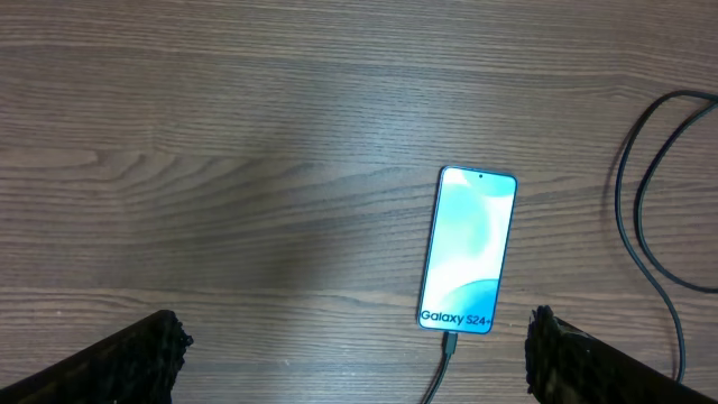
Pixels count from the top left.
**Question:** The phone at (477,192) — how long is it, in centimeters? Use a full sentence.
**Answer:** Physically, the phone at (477,192) is about 15.7 cm in length.

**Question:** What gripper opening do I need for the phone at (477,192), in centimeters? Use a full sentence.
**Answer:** The estimated width of the phone at (477,192) is 7.5 cm.

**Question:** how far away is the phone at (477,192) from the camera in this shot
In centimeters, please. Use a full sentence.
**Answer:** The phone at (477,192) is at a depth of 34.3 cm.

